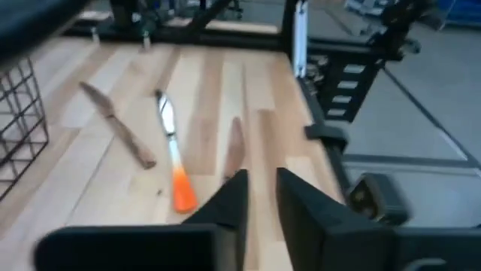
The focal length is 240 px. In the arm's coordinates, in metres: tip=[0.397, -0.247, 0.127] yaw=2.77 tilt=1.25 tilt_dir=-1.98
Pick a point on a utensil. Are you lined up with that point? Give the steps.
Utensil: pixel (139, 150)
Going straight down, the gripper lands: below the picture
Offset right in the picture ≈ -0.124 m
Offset up in the picture ≈ 0.151 m
Picture right, in the arm's axes = (cos(yaw), sin(yaw)) = (cos(2.77), sin(2.77)) = (-0.932, 0.363)
Picture up, in the arm's axes = (-sin(yaw), cos(yaw)) = (-0.363, -0.932)
Move = offset right × picture right + offset up × picture up = -0.124 × (-0.932, 0.363) + 0.151 × (-0.363, -0.932) = (0.061, -0.186) m
New position = tip + move = (0.397, -0.247) + (0.061, -0.186) = (0.458, -0.433) m
Distance to move = √(0.061² + (-0.186)²) = 0.196 m
Lined up (within 0.02 m)? 0.196 ≥ 0.02, so no
